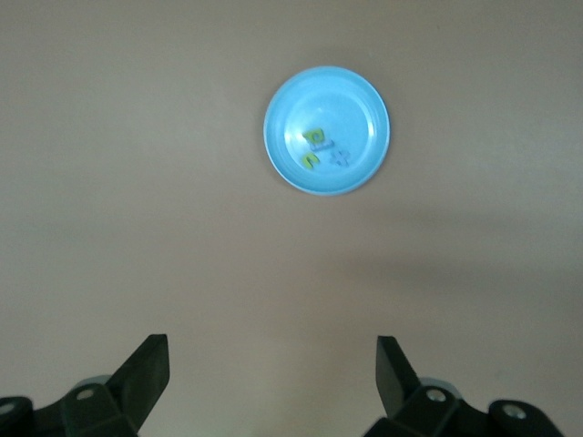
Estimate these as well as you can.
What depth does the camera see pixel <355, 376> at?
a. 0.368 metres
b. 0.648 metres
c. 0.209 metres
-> b
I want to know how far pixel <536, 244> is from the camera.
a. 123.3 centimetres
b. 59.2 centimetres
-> b
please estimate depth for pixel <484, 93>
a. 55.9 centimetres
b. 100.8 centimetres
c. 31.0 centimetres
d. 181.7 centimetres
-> a
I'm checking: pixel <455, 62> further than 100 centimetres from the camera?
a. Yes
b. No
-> b
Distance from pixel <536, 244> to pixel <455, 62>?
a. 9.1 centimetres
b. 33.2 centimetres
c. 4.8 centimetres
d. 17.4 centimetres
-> b
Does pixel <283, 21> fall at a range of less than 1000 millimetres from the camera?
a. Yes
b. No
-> a
